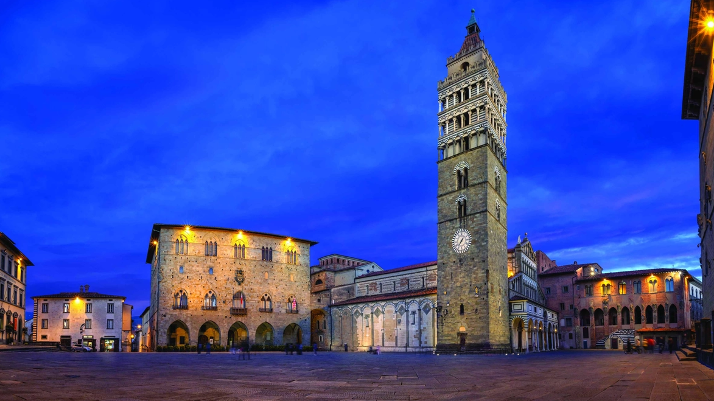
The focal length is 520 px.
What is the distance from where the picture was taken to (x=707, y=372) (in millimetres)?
13416

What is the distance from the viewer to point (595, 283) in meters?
65.1

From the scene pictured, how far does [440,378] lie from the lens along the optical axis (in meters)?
13.8

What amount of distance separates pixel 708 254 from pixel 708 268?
88 centimetres

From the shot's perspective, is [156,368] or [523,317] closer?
[156,368]

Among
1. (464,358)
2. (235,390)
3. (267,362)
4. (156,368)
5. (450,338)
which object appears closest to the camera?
(235,390)

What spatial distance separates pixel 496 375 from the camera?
15172 millimetres

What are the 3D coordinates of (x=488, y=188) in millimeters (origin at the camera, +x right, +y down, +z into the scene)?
(11865, -1099, 46921)

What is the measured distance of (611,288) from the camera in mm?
64056

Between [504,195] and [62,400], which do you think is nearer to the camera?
[62,400]

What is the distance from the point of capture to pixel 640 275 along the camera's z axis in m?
61.9

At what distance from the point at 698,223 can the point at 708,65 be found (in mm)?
11701

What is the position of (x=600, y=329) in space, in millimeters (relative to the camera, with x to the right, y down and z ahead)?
(30020, 15910, 63995)

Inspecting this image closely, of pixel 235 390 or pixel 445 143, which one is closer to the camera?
pixel 235 390

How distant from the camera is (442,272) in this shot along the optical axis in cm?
4854

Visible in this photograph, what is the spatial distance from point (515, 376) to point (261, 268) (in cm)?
4465

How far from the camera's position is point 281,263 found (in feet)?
193

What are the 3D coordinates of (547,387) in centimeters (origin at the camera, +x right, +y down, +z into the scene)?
(414, 407, 1125)

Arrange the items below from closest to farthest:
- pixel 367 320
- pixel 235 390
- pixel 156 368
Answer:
pixel 235 390 < pixel 156 368 < pixel 367 320

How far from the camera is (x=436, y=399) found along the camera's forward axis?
9.10 meters

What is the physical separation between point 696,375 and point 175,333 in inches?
1973

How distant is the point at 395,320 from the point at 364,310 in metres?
4.90

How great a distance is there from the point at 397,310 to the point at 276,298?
1351cm
